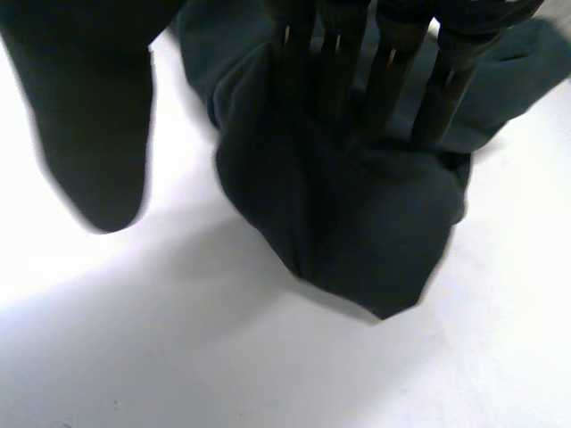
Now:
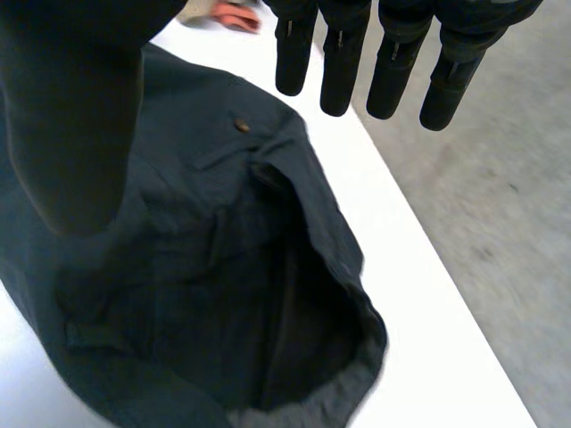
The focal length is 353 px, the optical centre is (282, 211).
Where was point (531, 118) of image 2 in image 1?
out of view
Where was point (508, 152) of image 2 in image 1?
out of view
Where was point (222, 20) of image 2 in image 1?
out of view
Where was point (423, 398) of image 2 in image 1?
out of view
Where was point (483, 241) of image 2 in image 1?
out of view
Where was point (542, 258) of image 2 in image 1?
out of view
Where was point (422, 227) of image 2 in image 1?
out of view
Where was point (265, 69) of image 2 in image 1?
out of view
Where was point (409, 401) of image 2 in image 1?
out of view
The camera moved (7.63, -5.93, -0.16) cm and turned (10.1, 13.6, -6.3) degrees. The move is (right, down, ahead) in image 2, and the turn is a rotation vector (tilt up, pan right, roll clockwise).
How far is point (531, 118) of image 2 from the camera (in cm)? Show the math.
In image 1: out of view, so can't triangulate
Depth by eye ≈ 56.0 cm
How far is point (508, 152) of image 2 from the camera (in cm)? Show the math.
In image 1: out of view, so can't triangulate
Depth by eye ≈ 58.2 cm
